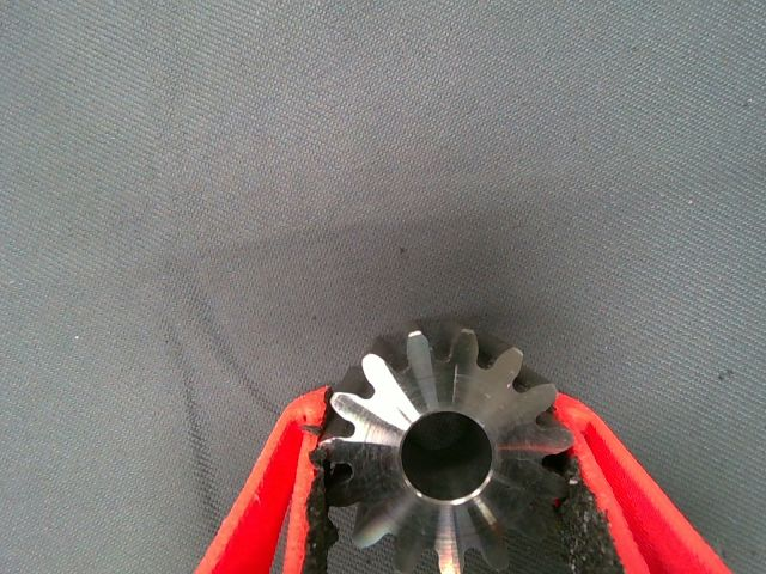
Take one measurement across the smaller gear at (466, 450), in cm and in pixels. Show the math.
Real span ≈ 3.8 cm
Edges: (329, 454), (565, 448)
Span in the image = √((565 − 329)² + (454 − 448)²) = 236 px
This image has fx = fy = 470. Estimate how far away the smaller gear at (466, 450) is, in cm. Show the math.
Depth = focal length × real span / span in the image = 470 × 3.8 / 236 = 7.6 cm
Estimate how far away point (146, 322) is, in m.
0.11
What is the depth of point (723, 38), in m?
0.10
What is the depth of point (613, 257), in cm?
10.3
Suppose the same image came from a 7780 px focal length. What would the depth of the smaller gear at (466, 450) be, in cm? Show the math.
Depth = focal length × real span / span in the image = 7780 × 3.8 / 236 = 125.3 cm
